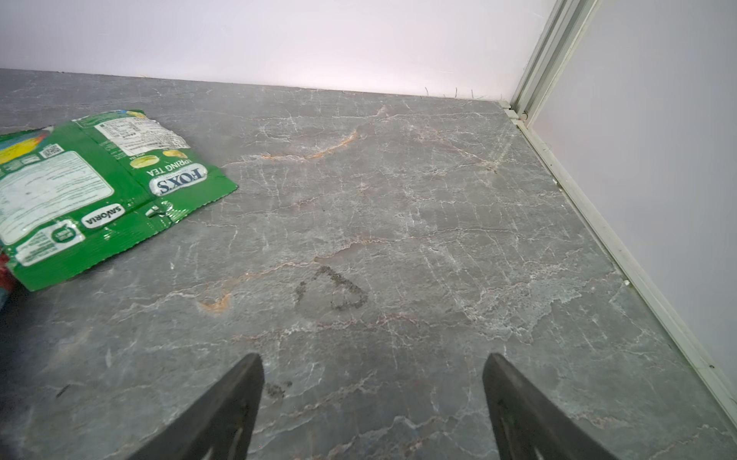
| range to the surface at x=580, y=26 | 0.32 m |
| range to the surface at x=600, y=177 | 0.29 m |
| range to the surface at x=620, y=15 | 0.28 m |
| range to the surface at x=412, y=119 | 0.34 m |
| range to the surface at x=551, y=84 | 0.36 m |
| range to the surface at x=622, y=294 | 0.20 m |
